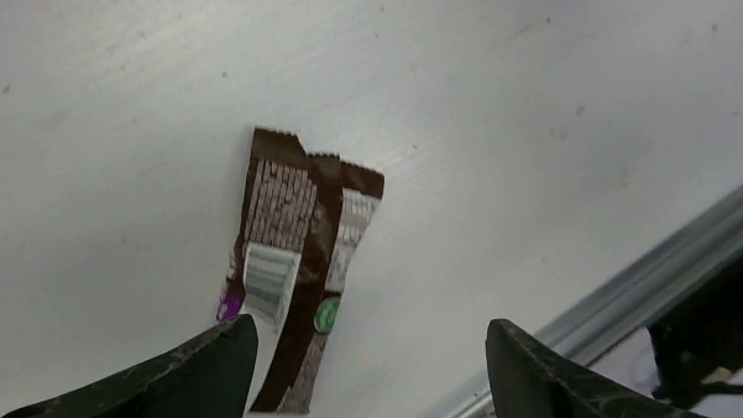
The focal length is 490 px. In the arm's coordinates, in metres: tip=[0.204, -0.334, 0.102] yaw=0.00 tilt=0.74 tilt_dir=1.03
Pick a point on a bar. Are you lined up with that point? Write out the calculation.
Bar: pixel (297, 282)
Where the gripper would land, going straight down: (313, 280)
Gap right in the image ≈ -0.006 m
Gap up in the image ≈ 0.000 m
Image right, in the arm's axes = (cos(yaw), sin(yaw)) = (cos(0.00), sin(0.00)) = (1.000, 0.000)
Image up, in the arm's axes = (-sin(yaw), cos(yaw)) = (0.000, 1.000)
Move = gap right · image right + gap up · image up = -0.006 · (1.000, 0.000) + 0.000 · (0.000, 1.000) = (-0.006, 0.000) m
Goal = tip + move = (0.204, -0.334) + (-0.006, 0.000) = (0.198, -0.334) m
Length of the move = √((-0.006)² + 0.000²) = 0.006 m
Lined up (within 0.02 m)? 0.006 < 0.02, so yes
